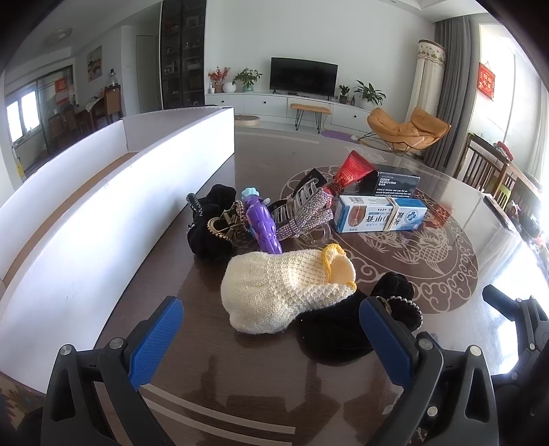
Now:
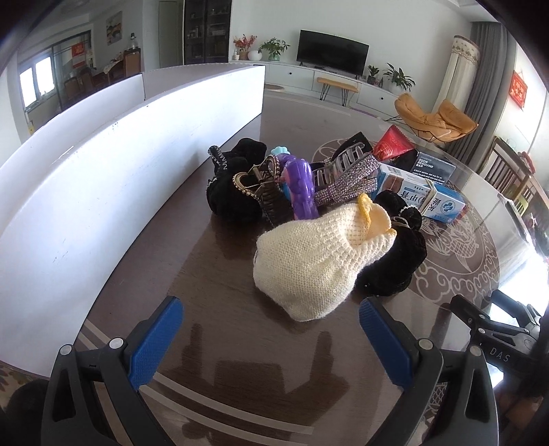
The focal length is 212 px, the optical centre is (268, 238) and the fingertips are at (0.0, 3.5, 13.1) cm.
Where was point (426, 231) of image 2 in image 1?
[392, 245]
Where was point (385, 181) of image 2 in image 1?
[350, 212]
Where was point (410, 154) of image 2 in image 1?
[373, 174]
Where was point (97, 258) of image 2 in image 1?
[101, 297]
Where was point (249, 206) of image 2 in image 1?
[223, 246]
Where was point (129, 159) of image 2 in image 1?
[120, 214]
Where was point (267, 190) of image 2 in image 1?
[238, 231]
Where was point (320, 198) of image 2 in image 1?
[284, 233]
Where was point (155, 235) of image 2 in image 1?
[147, 276]
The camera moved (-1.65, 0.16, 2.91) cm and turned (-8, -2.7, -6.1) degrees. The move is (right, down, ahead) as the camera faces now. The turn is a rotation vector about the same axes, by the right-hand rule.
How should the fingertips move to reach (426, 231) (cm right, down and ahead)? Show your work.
Match in image 1: (392, 245)
Lens distortion: too large to triangulate
Depth ~ 19.0 cm
Right of the camera ~ 17.7 cm
Down from the camera ~ -0.7 cm
From the fingertips = (right, down, depth) - fingertips = (17.7, -0.7, 19.0) - (0.0, 3.5, 13.1) = (17.7, -4.2, 5.9) cm
Between the fingers? no
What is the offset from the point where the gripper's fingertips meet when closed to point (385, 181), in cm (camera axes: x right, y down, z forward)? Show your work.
Match in image 1: (350, 212)
Lens distortion: too large to triangulate
Depth ~ 18.3 cm
Right of the camera ~ 11.7 cm
Down from the camera ~ -5.7 cm
From the fingertips = (right, down, depth) - fingertips = (11.7, -5.7, 18.3) - (0.0, 3.5, 13.1) = (11.7, -9.2, 5.2) cm
Between the fingers? no
